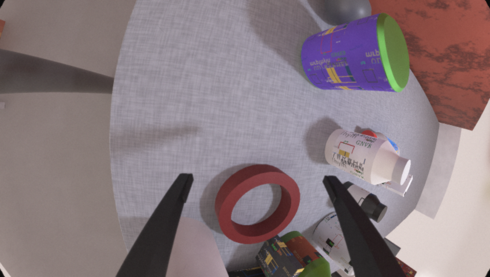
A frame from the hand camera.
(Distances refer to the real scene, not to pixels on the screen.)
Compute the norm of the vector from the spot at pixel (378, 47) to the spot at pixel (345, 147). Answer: 13.4 centimeters.
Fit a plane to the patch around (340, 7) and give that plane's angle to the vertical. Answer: 13°.
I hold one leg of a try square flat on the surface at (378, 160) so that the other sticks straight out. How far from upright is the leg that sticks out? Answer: 57°.
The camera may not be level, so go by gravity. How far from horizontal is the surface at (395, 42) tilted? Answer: 0°.
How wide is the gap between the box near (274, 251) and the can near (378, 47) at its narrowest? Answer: 21.4 centimeters.
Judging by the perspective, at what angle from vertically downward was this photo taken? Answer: 23°.
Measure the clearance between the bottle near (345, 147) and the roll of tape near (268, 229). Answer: 6.8 centimeters.
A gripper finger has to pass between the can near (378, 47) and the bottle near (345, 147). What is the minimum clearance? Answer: 6.2 centimeters.
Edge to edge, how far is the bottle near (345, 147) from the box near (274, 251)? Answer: 13.3 centimeters.
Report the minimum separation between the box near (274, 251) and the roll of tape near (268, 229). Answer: 1.8 centimeters.
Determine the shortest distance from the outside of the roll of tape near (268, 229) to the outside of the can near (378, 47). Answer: 11.1 centimeters.
